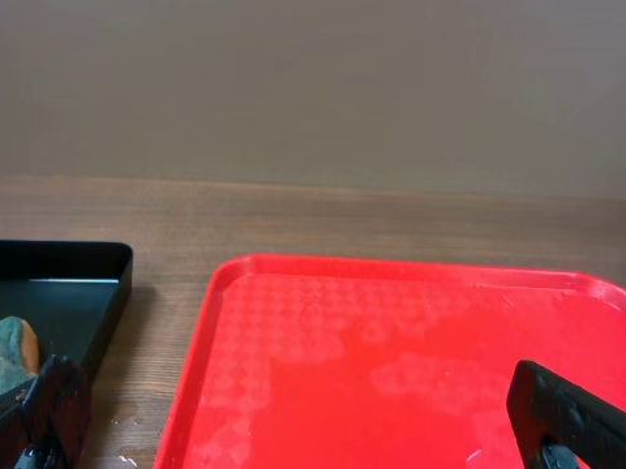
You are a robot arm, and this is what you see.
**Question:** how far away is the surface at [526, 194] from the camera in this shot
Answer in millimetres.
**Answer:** 653 mm from the camera.

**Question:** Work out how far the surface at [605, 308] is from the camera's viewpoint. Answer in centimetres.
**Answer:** About 41.5 cm.

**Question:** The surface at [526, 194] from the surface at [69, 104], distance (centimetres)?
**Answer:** The distance is about 66.6 cm.

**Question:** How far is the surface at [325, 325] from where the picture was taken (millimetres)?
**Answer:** 361 mm.

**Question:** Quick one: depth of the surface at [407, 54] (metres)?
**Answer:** Around 0.544 m.

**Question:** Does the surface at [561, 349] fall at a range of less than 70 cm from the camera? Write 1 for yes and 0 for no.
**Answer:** 1

